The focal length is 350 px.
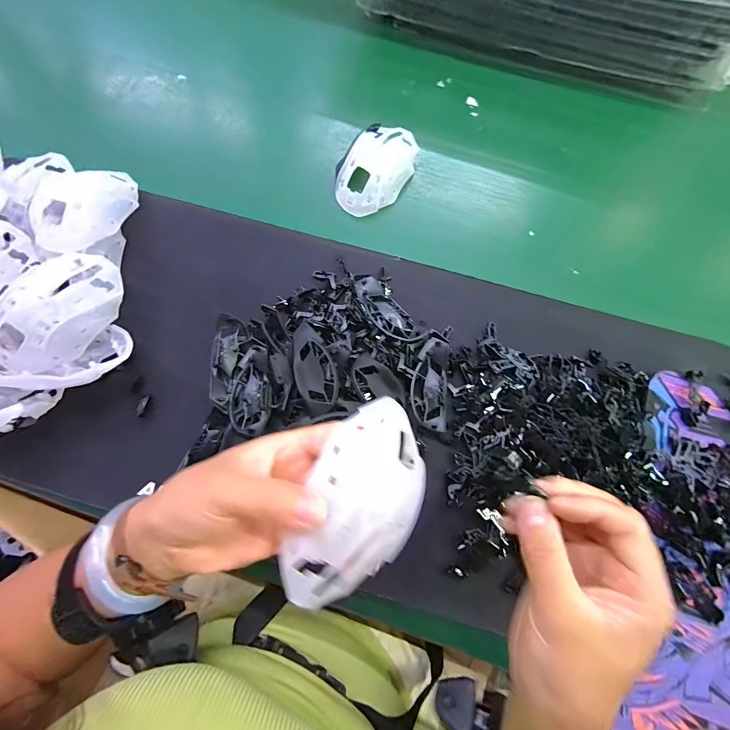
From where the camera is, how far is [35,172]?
34.5 cm

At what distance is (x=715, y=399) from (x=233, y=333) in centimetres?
44.2

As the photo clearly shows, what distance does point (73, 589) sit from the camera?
214 millimetres

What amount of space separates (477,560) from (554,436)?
121 millimetres

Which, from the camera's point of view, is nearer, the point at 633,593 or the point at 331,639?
the point at 633,593

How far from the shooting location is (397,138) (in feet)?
1.236

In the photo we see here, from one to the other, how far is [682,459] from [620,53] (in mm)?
486

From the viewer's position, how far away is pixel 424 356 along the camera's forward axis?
0.315 metres

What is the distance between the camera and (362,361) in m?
0.313

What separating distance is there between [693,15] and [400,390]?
0.501 m

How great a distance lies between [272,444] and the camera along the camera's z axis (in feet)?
0.680

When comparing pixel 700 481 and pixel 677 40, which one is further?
pixel 677 40

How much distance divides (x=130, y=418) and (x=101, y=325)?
8.7 cm

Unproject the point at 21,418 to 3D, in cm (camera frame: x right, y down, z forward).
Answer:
(-29.8, 4.6, 30.1)

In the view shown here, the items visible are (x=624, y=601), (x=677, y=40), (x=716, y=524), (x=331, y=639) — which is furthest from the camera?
(x=677, y=40)

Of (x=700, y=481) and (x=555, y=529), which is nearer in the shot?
(x=555, y=529)

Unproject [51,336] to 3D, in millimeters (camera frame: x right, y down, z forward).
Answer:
(-256, -24, 284)

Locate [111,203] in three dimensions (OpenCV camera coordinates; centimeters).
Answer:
(-24.1, -15.4, 32.9)

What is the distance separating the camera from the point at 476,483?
0.294 meters

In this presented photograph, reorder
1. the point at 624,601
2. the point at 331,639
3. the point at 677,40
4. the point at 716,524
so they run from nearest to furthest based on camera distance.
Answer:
the point at 624,601 → the point at 716,524 → the point at 331,639 → the point at 677,40

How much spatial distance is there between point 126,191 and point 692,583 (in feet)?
2.028

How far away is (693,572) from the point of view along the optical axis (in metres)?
0.281

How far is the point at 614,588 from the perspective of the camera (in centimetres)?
17.6
